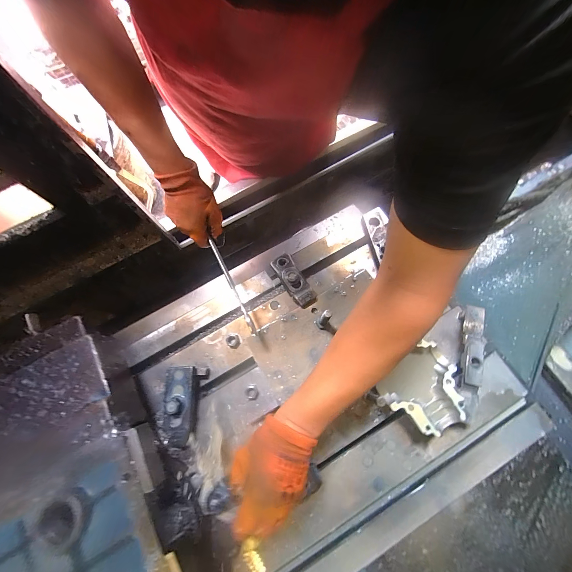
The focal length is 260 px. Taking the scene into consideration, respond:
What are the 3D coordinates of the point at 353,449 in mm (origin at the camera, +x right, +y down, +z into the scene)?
(125, 300, 482)

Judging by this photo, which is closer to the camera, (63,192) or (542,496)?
(63,192)

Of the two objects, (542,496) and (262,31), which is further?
(542,496)

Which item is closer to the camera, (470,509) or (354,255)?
(354,255)

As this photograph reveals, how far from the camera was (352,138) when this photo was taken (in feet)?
2.469

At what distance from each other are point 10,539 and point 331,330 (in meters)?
0.511

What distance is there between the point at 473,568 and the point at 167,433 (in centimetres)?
82.9

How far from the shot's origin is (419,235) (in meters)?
0.248

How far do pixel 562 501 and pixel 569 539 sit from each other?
3.08 inches

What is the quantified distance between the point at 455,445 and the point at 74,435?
0.609 metres

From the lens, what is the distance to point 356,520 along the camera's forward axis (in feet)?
1.501

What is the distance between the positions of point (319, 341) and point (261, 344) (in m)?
0.114

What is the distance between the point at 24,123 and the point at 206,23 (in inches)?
13.26

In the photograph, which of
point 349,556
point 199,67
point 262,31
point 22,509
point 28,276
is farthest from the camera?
point 28,276

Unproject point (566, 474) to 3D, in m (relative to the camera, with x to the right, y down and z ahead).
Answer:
(0.788, 0.530, 0.737)

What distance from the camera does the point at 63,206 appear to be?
47.1cm

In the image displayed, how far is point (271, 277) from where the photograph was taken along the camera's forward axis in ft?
1.924

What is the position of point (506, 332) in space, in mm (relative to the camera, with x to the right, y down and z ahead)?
(534, 113, 635)

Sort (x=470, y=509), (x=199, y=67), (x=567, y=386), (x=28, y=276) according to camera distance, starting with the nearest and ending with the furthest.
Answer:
(x=199, y=67) < (x=28, y=276) < (x=470, y=509) < (x=567, y=386)

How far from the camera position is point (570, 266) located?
0.702 metres

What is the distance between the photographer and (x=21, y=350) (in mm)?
439

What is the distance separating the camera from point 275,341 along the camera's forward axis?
52.6 cm

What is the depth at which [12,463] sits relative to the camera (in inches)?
13.46
